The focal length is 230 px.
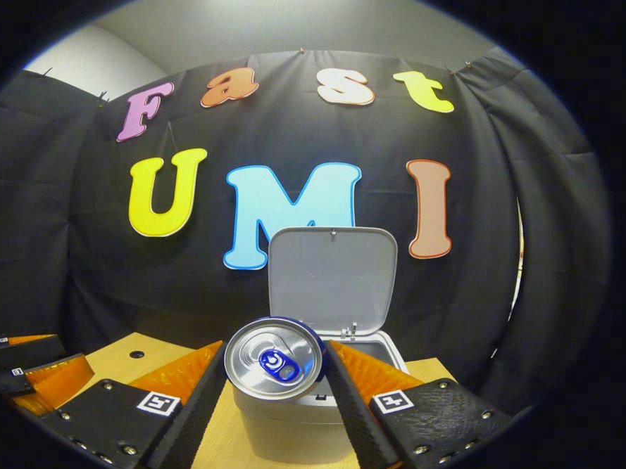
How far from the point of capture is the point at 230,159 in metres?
0.548

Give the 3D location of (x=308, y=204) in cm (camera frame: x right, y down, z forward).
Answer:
(-0.9, -8.0, 52.0)

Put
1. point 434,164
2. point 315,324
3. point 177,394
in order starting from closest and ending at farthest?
point 177,394, point 315,324, point 434,164

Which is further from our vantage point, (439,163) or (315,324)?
(439,163)

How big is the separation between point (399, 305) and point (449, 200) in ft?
1.163

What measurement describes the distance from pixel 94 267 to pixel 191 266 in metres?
0.466

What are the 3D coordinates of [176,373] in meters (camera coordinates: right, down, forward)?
(-0.067, 0.082, 0.078)

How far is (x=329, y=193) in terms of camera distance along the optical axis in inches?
20.52

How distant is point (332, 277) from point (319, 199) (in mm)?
260

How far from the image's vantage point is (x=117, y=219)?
0.541 m

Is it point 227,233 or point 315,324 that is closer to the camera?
point 315,324

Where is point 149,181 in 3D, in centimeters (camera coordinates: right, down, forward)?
(-49.4, -19.9, 54.5)

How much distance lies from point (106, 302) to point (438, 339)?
1171mm

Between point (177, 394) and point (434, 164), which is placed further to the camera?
point (434, 164)

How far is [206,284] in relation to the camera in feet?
1.781

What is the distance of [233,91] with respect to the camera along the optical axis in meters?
0.586

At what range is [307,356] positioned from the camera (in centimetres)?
11.7

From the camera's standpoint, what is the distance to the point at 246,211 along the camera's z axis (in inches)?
20.78

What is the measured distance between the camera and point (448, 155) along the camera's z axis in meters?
0.540

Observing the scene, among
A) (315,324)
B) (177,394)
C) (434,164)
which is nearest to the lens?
(177,394)

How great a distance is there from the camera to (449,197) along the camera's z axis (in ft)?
1.784

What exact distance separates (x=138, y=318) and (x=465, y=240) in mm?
1102

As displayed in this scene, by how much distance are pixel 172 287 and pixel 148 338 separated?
30.3cm
